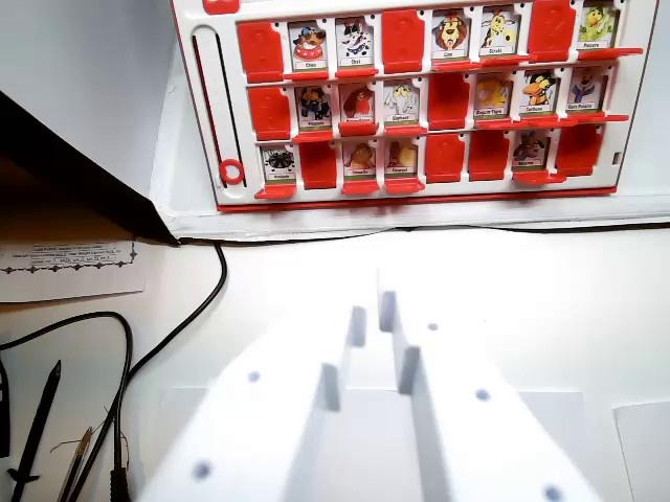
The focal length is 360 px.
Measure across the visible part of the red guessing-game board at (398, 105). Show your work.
Actual size ≈ 31.6 cm
Opposite edges: (194, 105), (637, 105)
Size in the image = 637 − 194 = 443 px
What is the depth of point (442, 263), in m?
0.29
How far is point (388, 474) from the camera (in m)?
0.24
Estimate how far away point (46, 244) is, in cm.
31.8
